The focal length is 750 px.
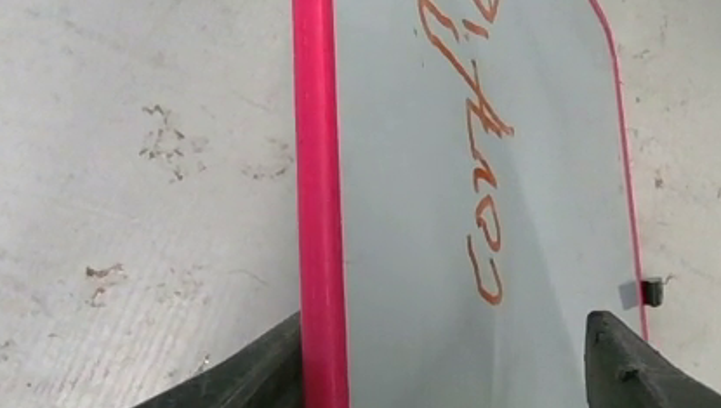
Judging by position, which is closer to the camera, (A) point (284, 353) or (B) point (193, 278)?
(A) point (284, 353)

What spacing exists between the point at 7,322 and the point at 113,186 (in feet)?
0.234

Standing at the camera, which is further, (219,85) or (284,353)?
(219,85)

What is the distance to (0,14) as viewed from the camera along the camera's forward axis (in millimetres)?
370

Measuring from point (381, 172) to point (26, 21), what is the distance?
29.2 cm

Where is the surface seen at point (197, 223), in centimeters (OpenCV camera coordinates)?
(-7.3, 0.9, 36.3)

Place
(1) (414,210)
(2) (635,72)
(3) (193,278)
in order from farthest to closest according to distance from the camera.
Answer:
(2) (635,72)
(3) (193,278)
(1) (414,210)

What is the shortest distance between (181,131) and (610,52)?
0.763ft

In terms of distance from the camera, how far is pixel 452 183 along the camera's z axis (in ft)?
0.533

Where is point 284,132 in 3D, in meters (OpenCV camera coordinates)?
(-0.036, -0.035, 0.382)

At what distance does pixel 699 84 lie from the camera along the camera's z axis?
0.439 metres

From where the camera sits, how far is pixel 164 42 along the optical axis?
1.252ft

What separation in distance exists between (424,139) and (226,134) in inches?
9.29

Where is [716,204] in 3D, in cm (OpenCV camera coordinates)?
(21.2, -0.1, 42.1)

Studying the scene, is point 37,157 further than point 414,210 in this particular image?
Yes

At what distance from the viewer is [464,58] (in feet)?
0.611

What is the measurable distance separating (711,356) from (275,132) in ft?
0.877

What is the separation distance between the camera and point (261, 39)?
0.391m

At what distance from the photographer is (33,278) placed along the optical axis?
346mm

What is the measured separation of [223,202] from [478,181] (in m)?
0.210

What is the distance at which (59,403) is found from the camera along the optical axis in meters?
0.335

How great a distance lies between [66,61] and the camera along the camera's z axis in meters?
0.371

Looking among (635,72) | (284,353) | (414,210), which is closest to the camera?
(284,353)
